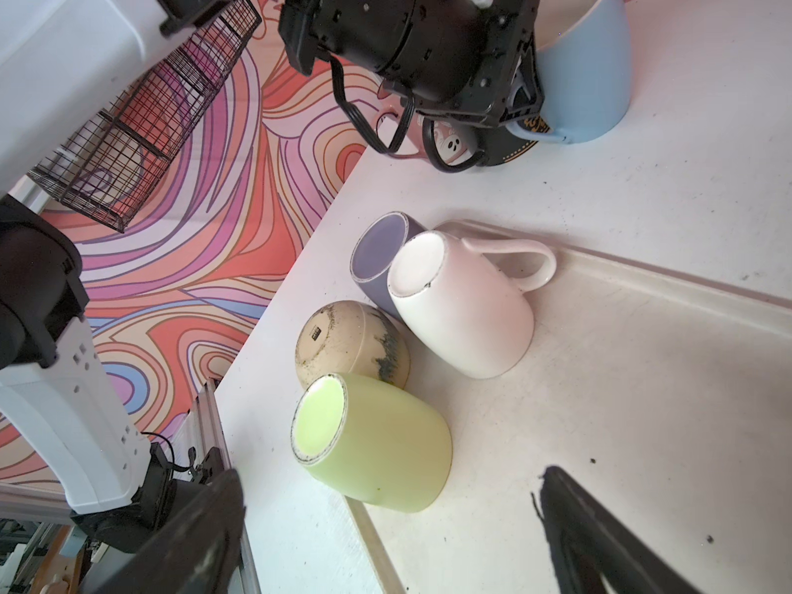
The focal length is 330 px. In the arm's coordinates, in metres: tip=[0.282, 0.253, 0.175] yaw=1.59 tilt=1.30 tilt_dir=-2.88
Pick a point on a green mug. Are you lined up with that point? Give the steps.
Green mug: at (377, 447)
Spot straight below the gripper: (567, 551)
Error right in the image ≈ -0.077 m
Error up in the image ≈ 0.050 m
Image right, in the arm's axes = (cos(yaw), sin(yaw)) = (cos(1.59), sin(1.59)) = (-0.019, 1.000)
Image up, in the arm's axes = (-sin(yaw), cos(yaw)) = (-1.000, -0.019)
Move = error right × image right + error up × image up = -0.077 × (-0.019, 1.000) + 0.050 × (-1.000, -0.019) = (-0.049, -0.078) m
Goal = tip + move = (0.282, 0.253) + (-0.049, -0.078) = (0.233, 0.175) m
Distance to move = √((-0.049)² + (-0.078)²) = 0.092 m
Lined up (within 0.02 m)? 0.092 ≥ 0.02, so no
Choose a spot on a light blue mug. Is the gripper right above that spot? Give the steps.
Light blue mug: at (584, 72)
Spot straight below the gripper: (567, 551)
Error right in the image ≈ 0.136 m
Error up in the image ≈ 0.268 m
Image right, in the arm's axes = (cos(yaw), sin(yaw)) = (cos(1.59), sin(1.59)) = (-0.019, 1.000)
Image up, in the arm's axes = (-sin(yaw), cos(yaw)) = (-1.000, -0.019)
Move = error right × image right + error up × image up = 0.136 × (-0.019, 1.000) + 0.268 × (-1.000, -0.019) = (-0.271, 0.131) m
Goal = tip + move = (0.282, 0.253) + (-0.271, 0.131) = (0.011, 0.384) m
Distance to move = √((-0.271)² + 0.131²) = 0.301 m
Lined up (within 0.02 m)? 0.301 ≥ 0.02, so no
